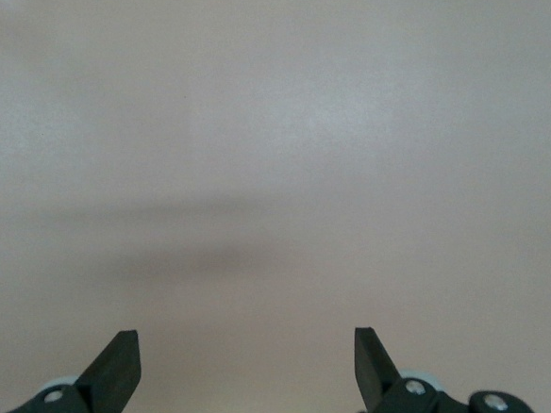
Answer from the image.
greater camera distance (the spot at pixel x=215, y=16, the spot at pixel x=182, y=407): the spot at pixel x=182, y=407
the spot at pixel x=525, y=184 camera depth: 623 mm
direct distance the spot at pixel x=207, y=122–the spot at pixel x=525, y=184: 554 mm
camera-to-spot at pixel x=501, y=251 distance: 642 mm
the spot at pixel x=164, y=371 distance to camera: 676 mm
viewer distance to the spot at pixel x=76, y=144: 611 mm
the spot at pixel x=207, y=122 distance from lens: 606 mm
